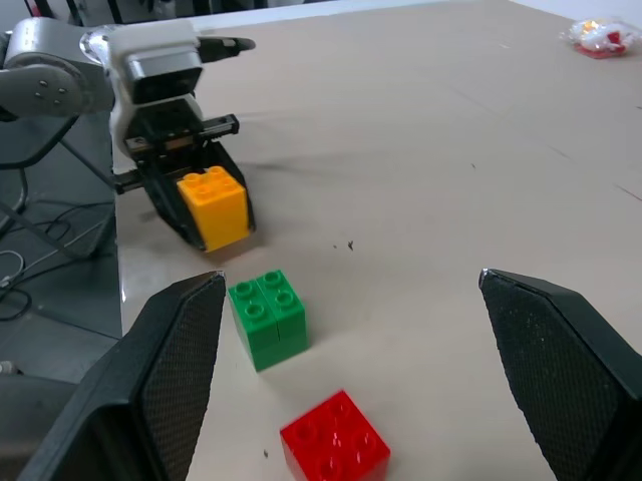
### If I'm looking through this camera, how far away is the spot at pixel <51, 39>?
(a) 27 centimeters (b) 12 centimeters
(a) 27 centimeters

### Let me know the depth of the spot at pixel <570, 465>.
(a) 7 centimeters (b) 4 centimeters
(a) 7 centimeters

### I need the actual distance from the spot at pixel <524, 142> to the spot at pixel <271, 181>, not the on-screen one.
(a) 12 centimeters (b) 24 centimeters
(b) 24 centimeters

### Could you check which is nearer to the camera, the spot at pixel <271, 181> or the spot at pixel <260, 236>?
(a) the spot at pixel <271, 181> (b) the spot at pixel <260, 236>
(b) the spot at pixel <260, 236>

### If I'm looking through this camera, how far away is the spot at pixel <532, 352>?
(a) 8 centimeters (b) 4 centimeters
(a) 8 centimeters

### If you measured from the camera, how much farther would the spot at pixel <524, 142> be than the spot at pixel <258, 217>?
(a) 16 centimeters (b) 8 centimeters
(b) 8 centimeters

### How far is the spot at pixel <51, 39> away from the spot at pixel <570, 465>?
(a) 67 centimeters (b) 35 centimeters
(b) 35 centimeters

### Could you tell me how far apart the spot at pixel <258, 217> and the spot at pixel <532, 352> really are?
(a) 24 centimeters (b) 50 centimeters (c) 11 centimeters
(a) 24 centimeters

